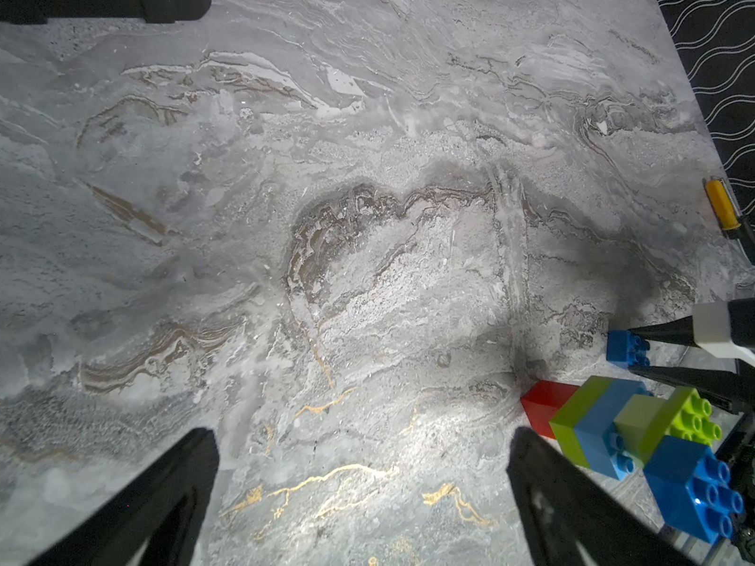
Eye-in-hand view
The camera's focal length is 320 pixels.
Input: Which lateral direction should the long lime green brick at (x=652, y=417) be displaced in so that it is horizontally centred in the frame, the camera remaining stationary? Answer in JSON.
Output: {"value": "left"}
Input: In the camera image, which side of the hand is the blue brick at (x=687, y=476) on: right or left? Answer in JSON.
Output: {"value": "right"}
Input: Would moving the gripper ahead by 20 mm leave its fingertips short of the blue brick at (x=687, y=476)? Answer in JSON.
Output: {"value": true}
